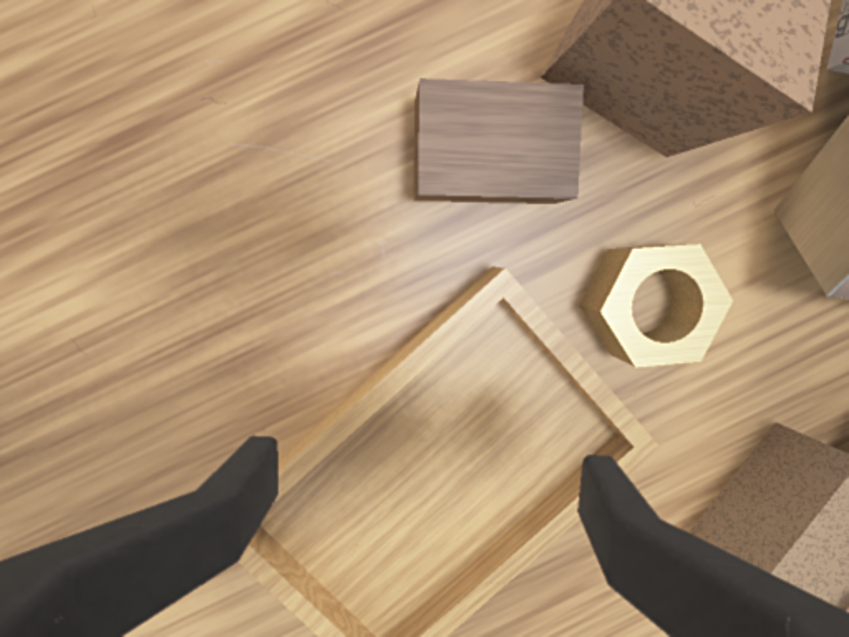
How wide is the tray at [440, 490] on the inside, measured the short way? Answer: 68 millimetres
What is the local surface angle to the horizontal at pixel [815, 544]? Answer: 0 deg
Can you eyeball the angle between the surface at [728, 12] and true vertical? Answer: 62 deg
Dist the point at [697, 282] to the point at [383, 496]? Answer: 128 millimetres
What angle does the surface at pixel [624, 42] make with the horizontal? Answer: 90 deg
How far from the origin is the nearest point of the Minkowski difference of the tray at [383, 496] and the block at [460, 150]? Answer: 22 millimetres
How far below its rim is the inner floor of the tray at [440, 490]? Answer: 14 millimetres
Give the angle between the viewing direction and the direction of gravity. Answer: 9 deg
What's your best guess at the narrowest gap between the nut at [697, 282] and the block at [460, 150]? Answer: 25 millimetres
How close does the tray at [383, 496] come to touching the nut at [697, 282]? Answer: 11 millimetres
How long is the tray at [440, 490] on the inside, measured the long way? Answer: 114 millimetres
